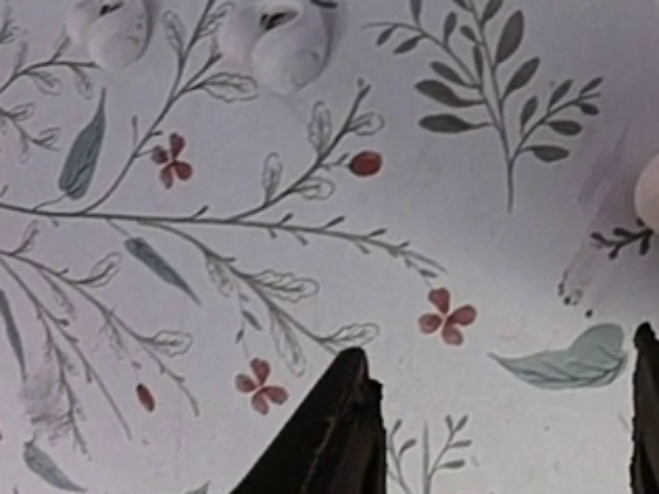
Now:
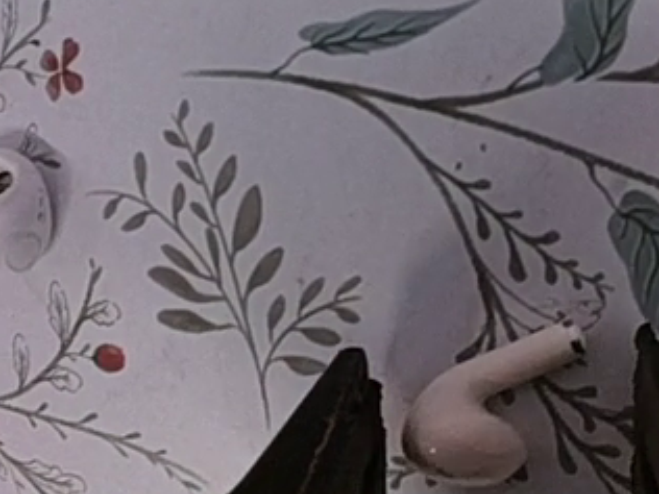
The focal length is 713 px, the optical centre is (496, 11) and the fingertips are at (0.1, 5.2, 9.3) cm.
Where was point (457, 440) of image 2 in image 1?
out of view
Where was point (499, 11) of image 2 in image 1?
out of view
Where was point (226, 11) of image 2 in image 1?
out of view
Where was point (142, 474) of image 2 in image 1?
[381, 268]
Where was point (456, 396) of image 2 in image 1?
out of view
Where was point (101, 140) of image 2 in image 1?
out of view
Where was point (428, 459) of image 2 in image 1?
[649, 218]
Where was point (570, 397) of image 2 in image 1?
out of view
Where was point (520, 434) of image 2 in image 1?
out of view
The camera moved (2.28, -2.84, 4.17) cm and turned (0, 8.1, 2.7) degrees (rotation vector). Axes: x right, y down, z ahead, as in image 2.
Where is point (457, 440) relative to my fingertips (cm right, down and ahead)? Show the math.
Same point in image 1: out of view, so can't triangulate
Estimated depth ≈ 8.9 cm
Right of the camera ≈ -0.6 cm
Down from the camera ≈ 6.1 cm
Offset = (right, down, depth) - fingertips = (-0.6, 6.1, 8.9) - (0.1, 5.2, 9.3) = (-0.7, 0.9, -0.4) cm
Is that point where the fingertips would close? yes
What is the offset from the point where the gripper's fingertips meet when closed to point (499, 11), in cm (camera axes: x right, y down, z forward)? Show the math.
Same point in image 1: out of view, so can't triangulate
Estimated depth ≈ 10.9 cm
Right of the camera = (x - centre x) × depth / focal length = (499 - 496) × 10.9 / 713 = 0.0 cm
Down from the camera = (y - centre y) × depth / focal length = (11 - 11) × 10.9 / 713 = 0.0 cm
Offset = (right, down, depth) - fingertips = (0.0, 0.0, 10.9) - (0.1, 5.2, 9.3) = (-0.1, -5.2, 1.6) cm
Is that point where the fingertips would close? no
